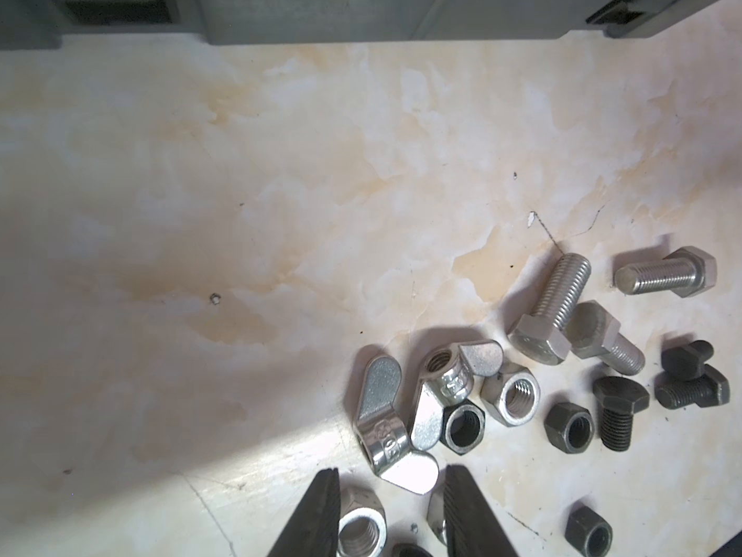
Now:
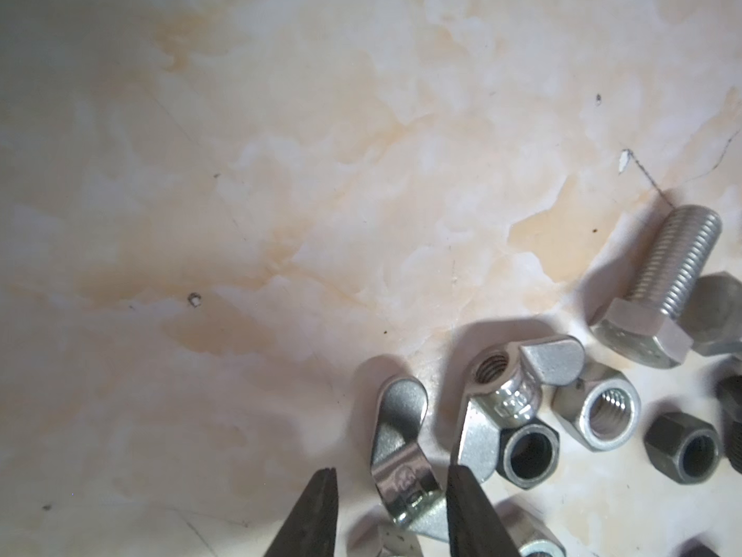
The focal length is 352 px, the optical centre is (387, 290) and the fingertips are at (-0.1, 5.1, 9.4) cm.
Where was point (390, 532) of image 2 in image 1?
[359, 491]
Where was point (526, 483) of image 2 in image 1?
[461, 450]
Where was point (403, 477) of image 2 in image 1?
[382, 428]
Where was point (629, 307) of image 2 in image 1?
[532, 320]
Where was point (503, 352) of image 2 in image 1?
[447, 350]
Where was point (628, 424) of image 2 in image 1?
[532, 406]
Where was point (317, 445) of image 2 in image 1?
[304, 420]
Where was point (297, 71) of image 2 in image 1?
[308, 134]
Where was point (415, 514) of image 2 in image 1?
[389, 458]
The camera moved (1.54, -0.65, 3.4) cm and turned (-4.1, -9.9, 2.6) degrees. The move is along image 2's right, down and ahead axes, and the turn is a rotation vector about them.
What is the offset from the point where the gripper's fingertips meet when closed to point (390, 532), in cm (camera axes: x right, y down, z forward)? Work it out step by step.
Same point in image 1: (359, 491)
Lens distortion: small
Without the rotation = (359, 491) rotated by (4.1, 9.9, -2.6) degrees = (428, 459)
Disparity in y = 459 - 532 = -73 px
Pixels from centre = 459 - 290 = 169 px
Depth = (focal length * move down - pixels from centre * move ahead) / disparity = (352 * (-0.65) - 169 * 3.4) / (-73) = (-228.8 - 574.6) / (-73) = -803.4 / (-73) = 11.0 cm
Right of the camera: about 0.1 cm
Down from the camera: about 7.1 cm
From the fingertips = (right, down, depth) - fingertips = (0.1, 7.1, 11.0) - (-0.1, 5.1, 9.4) = (0.2, 2.0, 1.6) cm
Is that point where the fingertips would close? no
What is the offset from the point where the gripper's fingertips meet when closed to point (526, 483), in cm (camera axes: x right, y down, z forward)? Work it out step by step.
Same point in image 1: (461, 450)
Lens distortion: small
Without the rotation = (461, 450) rotated by (4.1, 9.9, -2.6) degrees = (531, 423)
Disparity in y = 423 - 483 = -60 px
Pixels from centre = 423 - 290 = 133 px
Depth = (focal length * move down - pixels from centre * move ahead) / disparity = (352 * (-0.65) - 133 * 3.4) / (-60) = (-228.8 - 452.2) / (-60) = -681 / (-60) = 11.3 cm
Right of the camera: about 4.5 cm
Down from the camera: about 5.8 cm
From the fingertips = (right, down, depth) - fingertips = (4.5, 5.8, 11.3) - (-0.1, 5.1, 9.4) = (4.6, 0.7, 1.9) cm
Is that point where the fingertips would close? maybe
